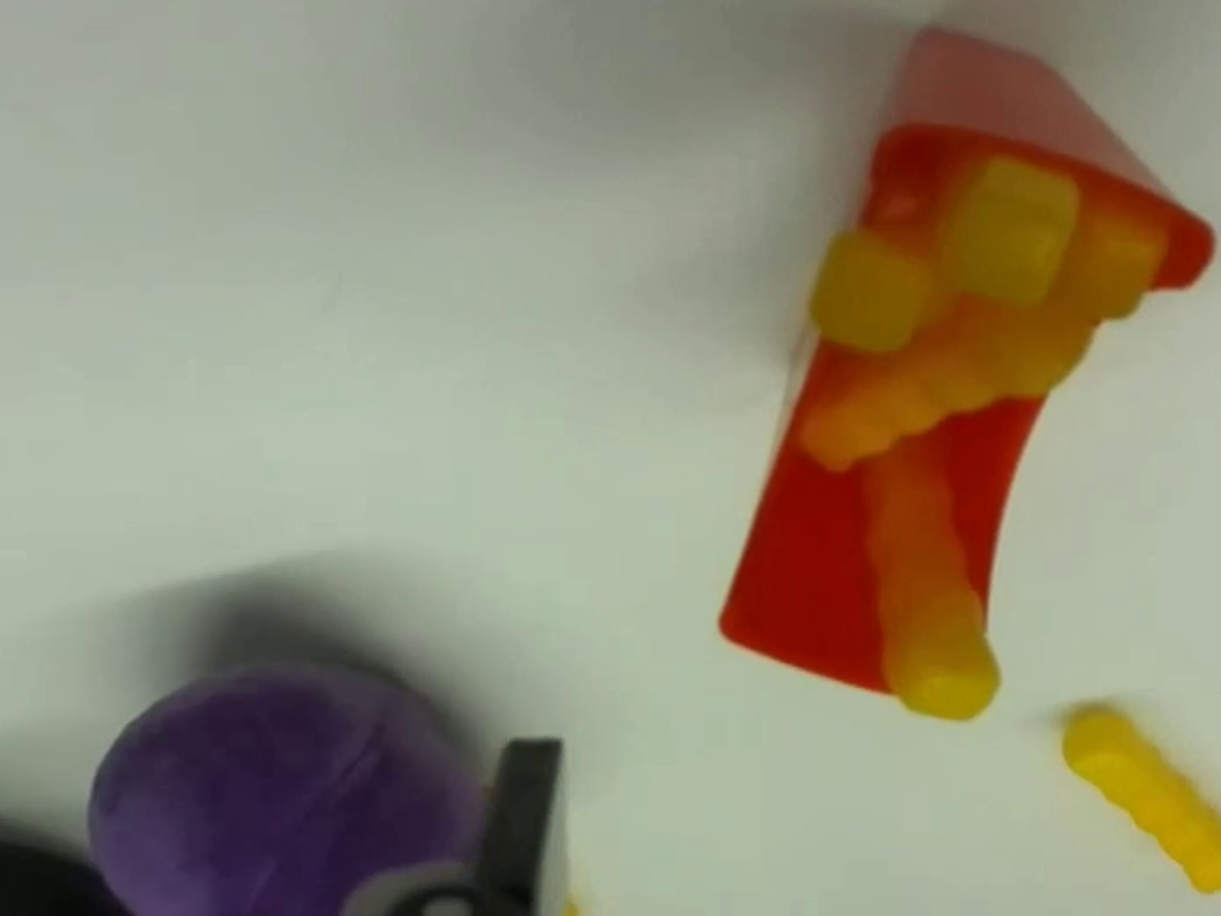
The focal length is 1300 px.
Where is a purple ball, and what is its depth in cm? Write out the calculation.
Pixel: (283, 786)
Endpoints: (119, 896), (430, 711)
Span in pixels = √((430 − 119)² + (896 − 711)²) = 362 px
Real span ≈ 7.1 cm
Depth = focal length × real span / span in pixels = 1300 × 7.1 / 362 = 25.5 cm
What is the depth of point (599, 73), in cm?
19.9
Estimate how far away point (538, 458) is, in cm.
24.5
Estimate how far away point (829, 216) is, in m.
0.208
